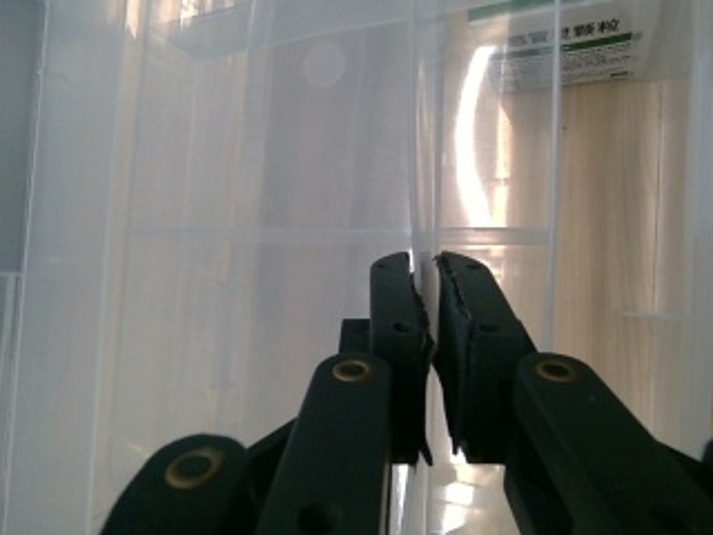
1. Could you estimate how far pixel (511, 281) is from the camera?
0.271 m
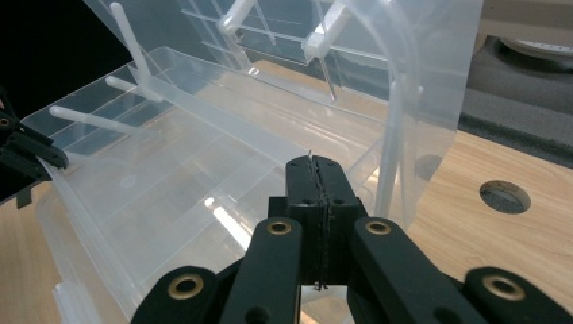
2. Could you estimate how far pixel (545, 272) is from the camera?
0.276 m
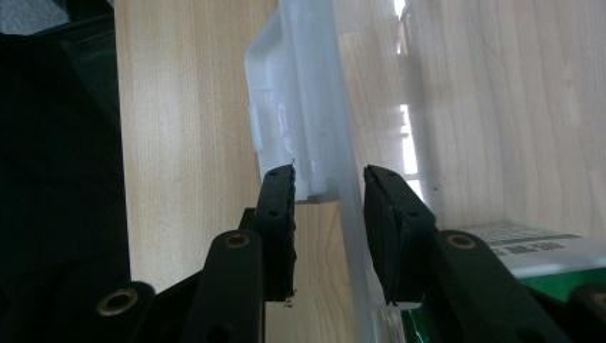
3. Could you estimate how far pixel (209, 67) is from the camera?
0.190 m
